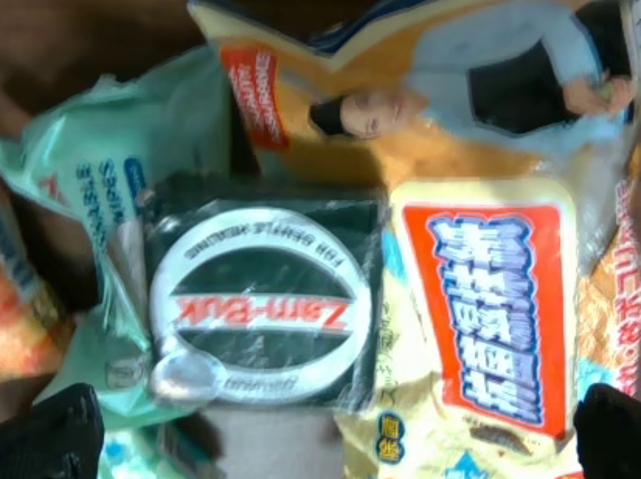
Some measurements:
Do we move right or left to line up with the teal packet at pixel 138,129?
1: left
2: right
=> 1
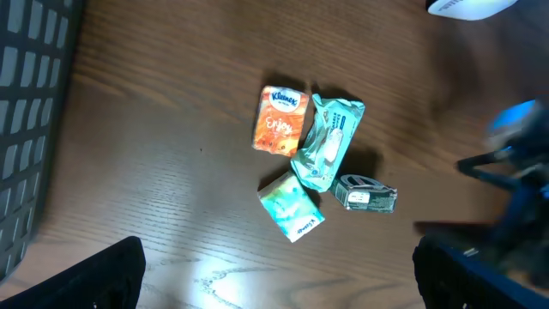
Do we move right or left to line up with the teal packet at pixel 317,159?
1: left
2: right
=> 2
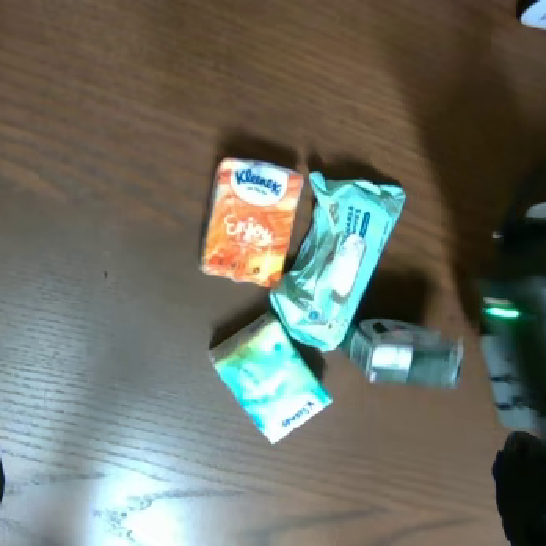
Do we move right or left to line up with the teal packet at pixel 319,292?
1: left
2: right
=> 2
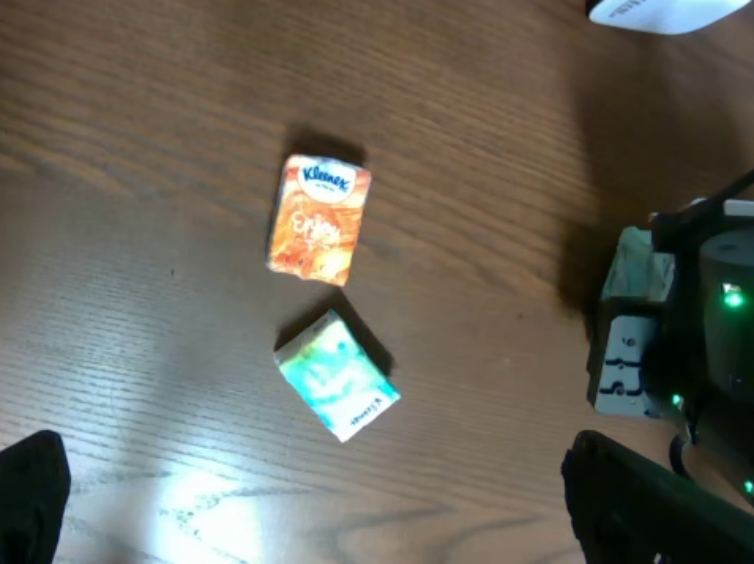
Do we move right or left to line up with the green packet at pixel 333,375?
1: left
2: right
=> 2
